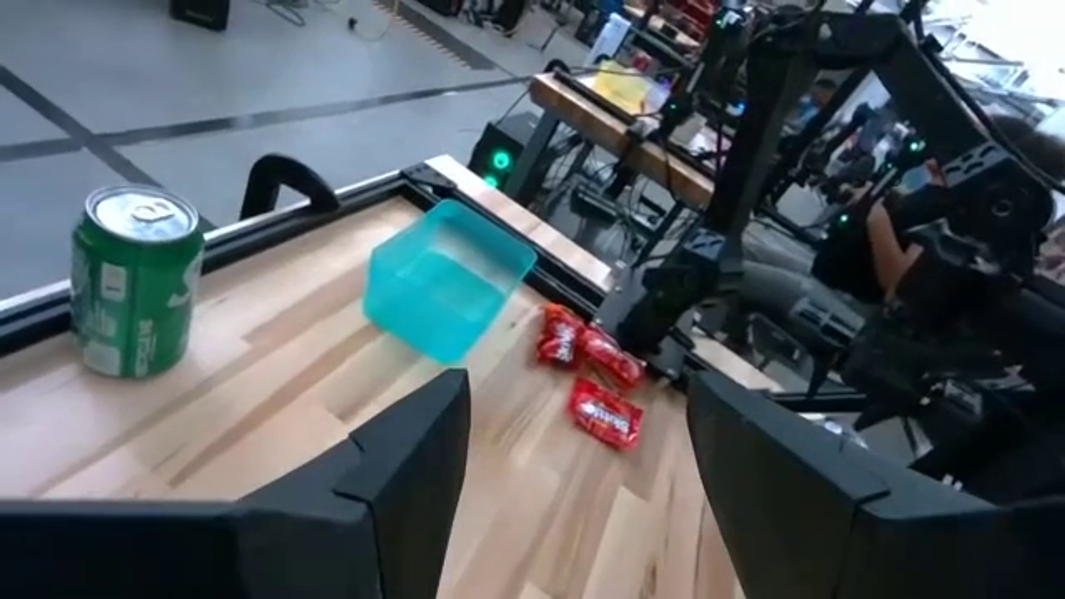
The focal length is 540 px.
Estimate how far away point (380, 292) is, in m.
0.500
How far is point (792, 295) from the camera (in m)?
1.844
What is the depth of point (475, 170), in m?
2.310
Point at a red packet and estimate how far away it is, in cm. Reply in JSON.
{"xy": [608, 416], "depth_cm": 56.3}
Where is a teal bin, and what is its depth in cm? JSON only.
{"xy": [453, 265], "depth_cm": 65.3}
